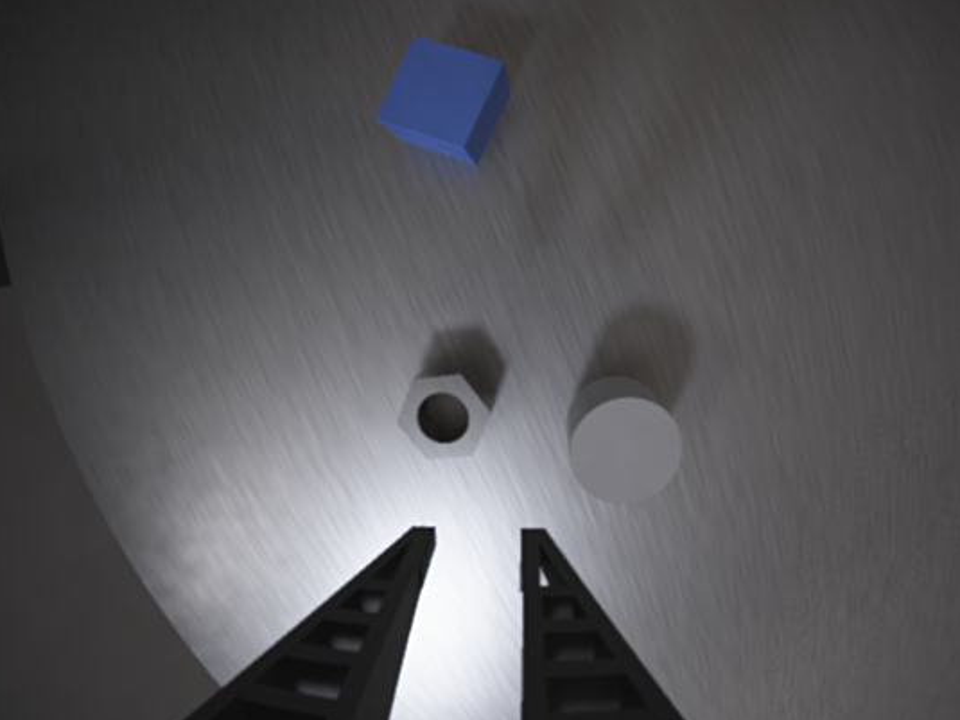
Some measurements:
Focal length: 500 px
Q1. how much left or right till im lined up with the nut
A1. Roughly 1.9 cm left.

Q2. For a straight-on approach to the cube, what lateral and vertical repositioning does the gripper need first?
A2. Shift it 1.1 cm left and 10.0 cm up.

Q3. is the gripper right of the cylinder
Answer yes or no.
A3. No

Q4. Which direction along each gripper axis, and how far, to get the fingertips on point <682, 24>?
A4. Estimate: 6.0 cm right, 13.9 cm up and 6.0 cm forward.

Q5. Give me the fingertip distance to point <707, 135>.
A5. 13.4 cm, roughly.

Q6. Where is the cylinder vertically relative to where my hand is pointing, in the wrist camera image?
A6. Just 0.8 cm up.

Q7. point <908, 690> relative to the jaws, all three axes please
A7. Estimate: 24.0 cm right, 16.4 cm down and 5.9 cm forward.

Q8. Distance from the jaw tips to the cube along the approach axis?
A8. Something like 3.7 cm.

